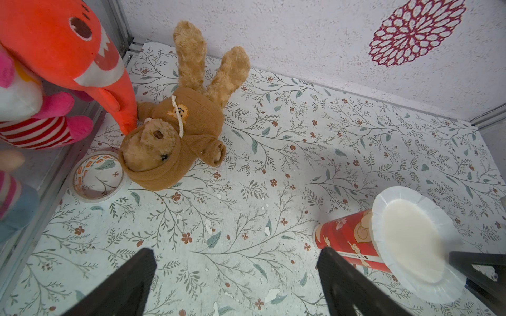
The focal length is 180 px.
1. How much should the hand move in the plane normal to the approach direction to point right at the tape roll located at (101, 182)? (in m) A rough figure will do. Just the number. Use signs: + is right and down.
[-0.26, 0.10]
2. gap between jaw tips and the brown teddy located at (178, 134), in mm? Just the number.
241
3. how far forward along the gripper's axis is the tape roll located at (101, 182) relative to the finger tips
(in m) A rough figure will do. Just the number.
0.21
